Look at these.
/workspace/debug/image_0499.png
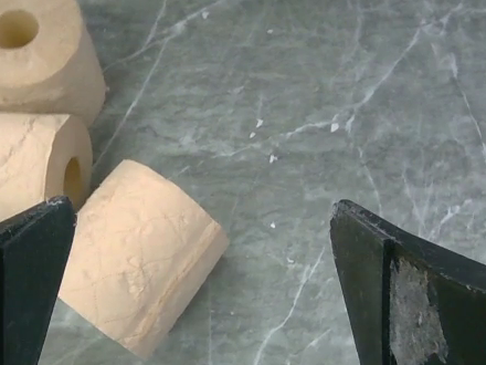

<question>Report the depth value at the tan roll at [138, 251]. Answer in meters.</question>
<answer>0.296</answer>
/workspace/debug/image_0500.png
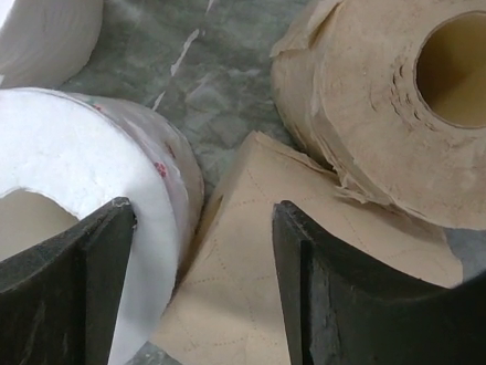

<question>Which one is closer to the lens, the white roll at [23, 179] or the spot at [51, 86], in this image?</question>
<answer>white roll at [23, 179]</answer>
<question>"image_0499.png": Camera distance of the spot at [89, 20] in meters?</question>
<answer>0.474</answer>
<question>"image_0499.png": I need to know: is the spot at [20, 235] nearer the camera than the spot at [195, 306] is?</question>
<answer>Yes</answer>
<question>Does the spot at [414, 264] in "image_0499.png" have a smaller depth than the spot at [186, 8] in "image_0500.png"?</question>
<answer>Yes</answer>
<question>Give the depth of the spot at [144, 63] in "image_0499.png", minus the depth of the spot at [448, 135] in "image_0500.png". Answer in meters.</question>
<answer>0.303</answer>
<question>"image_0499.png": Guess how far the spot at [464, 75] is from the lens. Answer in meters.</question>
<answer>0.485</answer>
